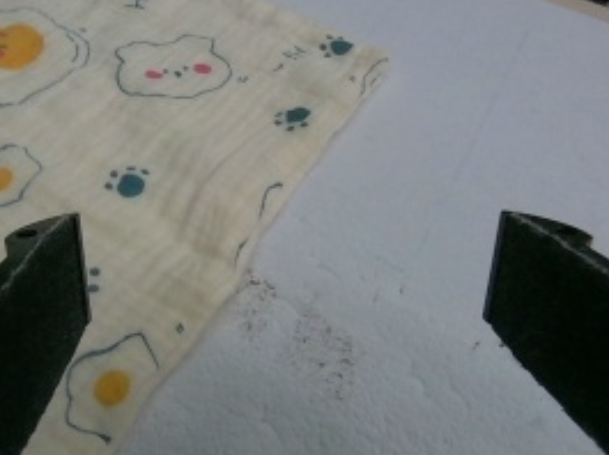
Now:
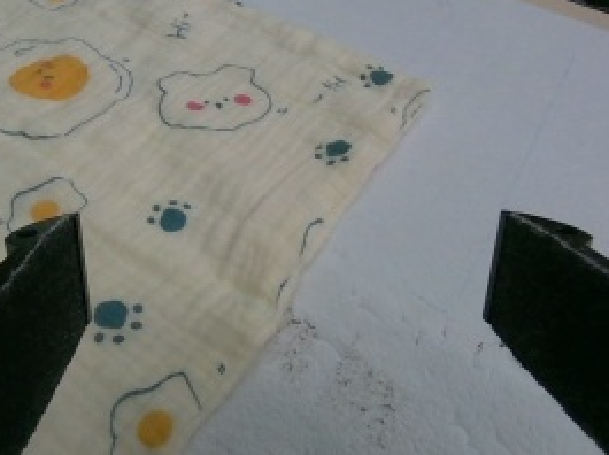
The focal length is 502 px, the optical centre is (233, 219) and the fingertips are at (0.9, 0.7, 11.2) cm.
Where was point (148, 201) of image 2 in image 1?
[105, 167]
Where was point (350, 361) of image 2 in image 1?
[309, 319]
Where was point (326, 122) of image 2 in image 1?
[286, 90]
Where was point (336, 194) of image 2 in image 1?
[295, 158]
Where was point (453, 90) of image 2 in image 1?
[409, 59]
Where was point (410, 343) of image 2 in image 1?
[368, 301]
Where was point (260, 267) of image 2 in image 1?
[219, 230]
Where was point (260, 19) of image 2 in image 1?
out of view
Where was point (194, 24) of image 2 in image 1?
out of view
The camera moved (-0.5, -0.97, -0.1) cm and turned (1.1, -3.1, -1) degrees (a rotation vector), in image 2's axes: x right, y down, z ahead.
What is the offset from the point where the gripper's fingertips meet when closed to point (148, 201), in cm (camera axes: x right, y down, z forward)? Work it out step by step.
Same point in image 1: (105, 167)
Lens distortion: small
With the camera's turn undone = (105, 167) rotated by (-1.1, 3.1, 1) degrees = (135, 175)
Parallax in y = 175 − 201 = -26 px
Pixels from centre = 175 − 219 = -44 px
Depth = (focal length × move down − pixels from centre × move ahead) / parallax = (502 × (-0.97) − (-44) × (-0.1)) / (-26) = (-486.94 − 4.4) / (-26) = -491.34 / (-26) = 18.9 cm
Right of the camera = (x − centre x) × depth / focal length = (148 − 233) × 18.9 / 502 = -3.2 cm
Down from the camera = (y − centre y) × depth / focal length = (201 − 219) × 18.9 / 502 = -0.7 cm
Offset = (right, down, depth) − fingertips = (-3.2, -0.7, 18.9) − (0.9, 0.7, 11.2) = (-4.1, -1.4, 7.7) cm
Would closing now pinch that exact spot? no
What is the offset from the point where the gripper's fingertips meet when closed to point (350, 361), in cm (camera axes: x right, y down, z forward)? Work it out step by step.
Same point in image 1: (309, 319)
Lens distortion: small
With the camera's turn undone = (309, 319) rotated by (-1.1, 3.1, 1) degrees = (336, 332)
Parallax in y = 332 − 361 = -29 px
Pixels from centre = 332 − 219 = 113 px
Depth = (focal length × move down − pixels from centre × move ahead) / parallax = (502 × (-0.97) − 113 × (-0.1)) / (-29) = (-486.94 − (-11.3)) / (-29) = -475.64 / (-29) = 16.4 cm
Right of the camera = (x − centre x) × depth / focal length = (350 − 233) × 16.4 / 502 = 3.8 cm
Down from the camera = (y − centre y) × depth / focal length = (361 − 219) × 16.4 / 502 = 4.6 cm
Offset = (right, down, depth) − fingertips = (3.8, 4.6, 16.4) − (0.9, 0.7, 11.2) = (2.9, 3.9, 5.2) cm
Would closing now pinch that exact spot? no
